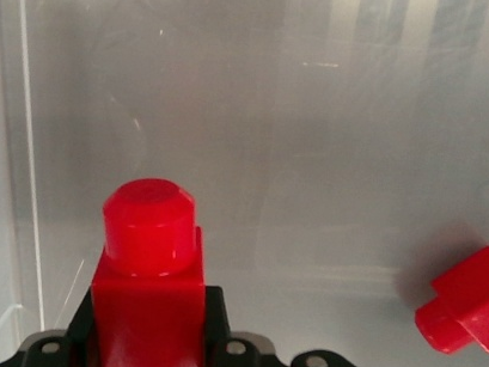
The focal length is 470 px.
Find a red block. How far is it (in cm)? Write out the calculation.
Pixel: (148, 288)
Opposite edges: (92, 286), (204, 281)
Size in pixels = sqrt((204 - 92)**2 + (286 - 281)**2) = 112 px
Physical size ~ 3.1 cm
Depth = focal length * physical size / size in pixels = 470 * 3.1 / 112 = 13.0 cm
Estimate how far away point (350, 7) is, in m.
0.208
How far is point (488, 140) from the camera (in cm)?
22.9
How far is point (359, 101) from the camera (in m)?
0.224
